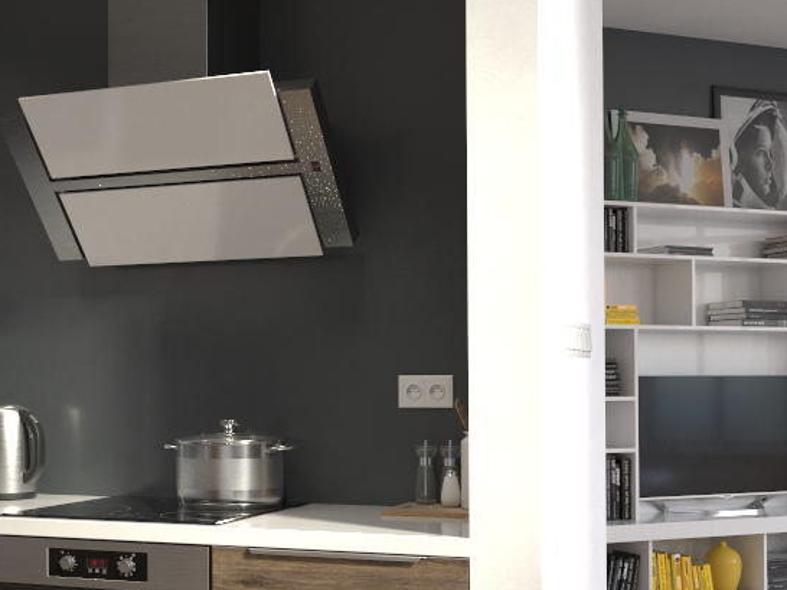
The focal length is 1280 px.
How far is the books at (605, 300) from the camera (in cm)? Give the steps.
Opposite edges: (606, 273), (606, 320)
True size ≈ 23.3 cm
Apparent size = 320 − 273 = 47 px
Distance from the camera = focal length × true size / apparent size = 1280 × 23.3 / 47 = 634.6 cm
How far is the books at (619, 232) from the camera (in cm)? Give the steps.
Opposite edges: (619, 207), (620, 252)
True size ≈ 22.2 cm
Apparent size = √((620 − 619)² + (252 − 207)²) = 45 px
Distance from the camera = focal length × true size / apparent size = 1280 × 22.2 / 45 = 631.5 cm
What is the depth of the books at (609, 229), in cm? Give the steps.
Opposite edges: (609, 206), (609, 252)
True size ≈ 22.4 cm
Apparent size = 252 − 206 = 46 px
Distance from the camera = focal length × true size / apparent size = 1280 × 22.4 / 46 = 623.3 cm
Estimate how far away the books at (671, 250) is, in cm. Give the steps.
Opposite edges: (640, 248), (713, 251)
True size ≈ 37.2 cm
Apparent size = √((713 − 640)² + (251 − 248)²) = 73 px
Distance from the camera = focal length × true size / apparent size = 1280 × 37.2 / 73 = 652.3 cm
